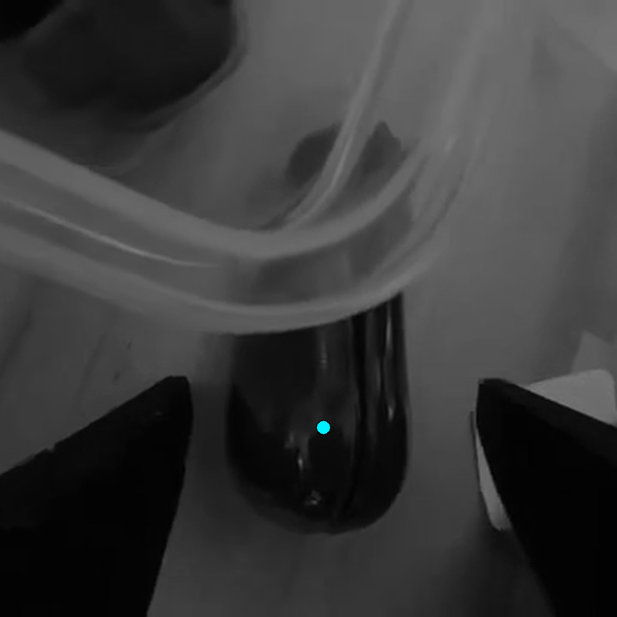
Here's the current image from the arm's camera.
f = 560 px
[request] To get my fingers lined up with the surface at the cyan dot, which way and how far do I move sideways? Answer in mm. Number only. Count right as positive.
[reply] -4
